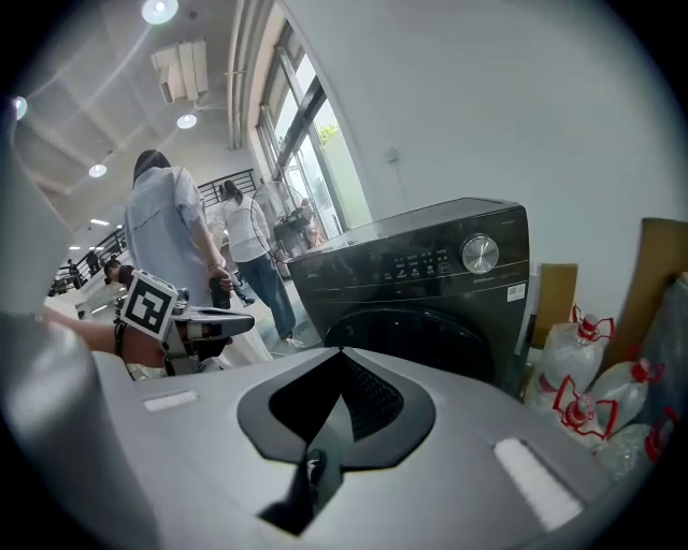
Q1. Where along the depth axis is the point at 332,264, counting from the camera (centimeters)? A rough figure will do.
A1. 38 cm

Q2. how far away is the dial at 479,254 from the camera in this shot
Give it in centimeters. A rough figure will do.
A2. 22 cm

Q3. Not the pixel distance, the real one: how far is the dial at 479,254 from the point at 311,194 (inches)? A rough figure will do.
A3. 117 in

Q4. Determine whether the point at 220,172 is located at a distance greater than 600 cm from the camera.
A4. no

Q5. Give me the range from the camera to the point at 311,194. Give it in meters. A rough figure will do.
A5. 2.74 m

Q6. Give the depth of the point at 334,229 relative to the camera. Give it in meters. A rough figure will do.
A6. 2.58 m

